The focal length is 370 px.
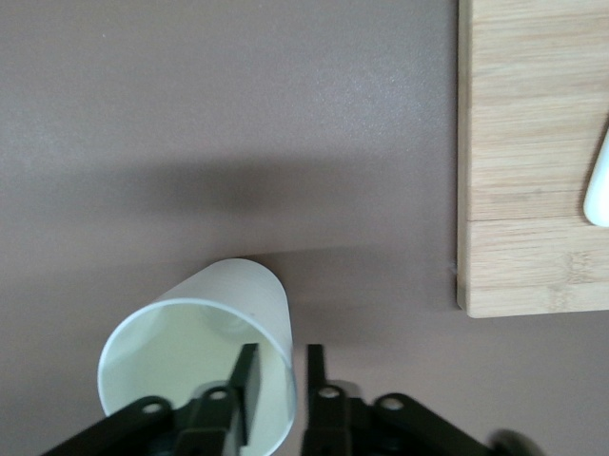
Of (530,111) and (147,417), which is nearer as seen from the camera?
(147,417)

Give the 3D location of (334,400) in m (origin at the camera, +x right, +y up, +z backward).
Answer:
(0.009, -0.053, -0.113)

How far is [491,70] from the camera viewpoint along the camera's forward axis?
17.5 cm

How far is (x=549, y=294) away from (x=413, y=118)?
120mm

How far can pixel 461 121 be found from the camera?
0.608 ft

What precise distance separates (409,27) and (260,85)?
0.08m

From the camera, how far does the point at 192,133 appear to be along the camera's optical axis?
19.3cm

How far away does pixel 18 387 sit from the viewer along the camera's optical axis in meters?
0.23

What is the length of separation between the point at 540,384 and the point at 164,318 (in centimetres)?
22.4

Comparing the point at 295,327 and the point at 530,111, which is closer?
the point at 530,111

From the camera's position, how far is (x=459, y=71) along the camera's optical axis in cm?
18.3

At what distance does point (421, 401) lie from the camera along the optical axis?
22.8 centimetres

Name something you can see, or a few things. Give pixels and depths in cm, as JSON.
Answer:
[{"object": "cup", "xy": [205, 356], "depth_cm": 19.9}]

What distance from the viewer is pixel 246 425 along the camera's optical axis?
0.418ft

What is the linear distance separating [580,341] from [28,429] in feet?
1.15

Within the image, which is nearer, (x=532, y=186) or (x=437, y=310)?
(x=532, y=186)

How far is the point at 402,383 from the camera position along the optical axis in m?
0.23

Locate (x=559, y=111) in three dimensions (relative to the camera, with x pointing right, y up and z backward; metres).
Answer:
(0.123, 0.058, -0.178)
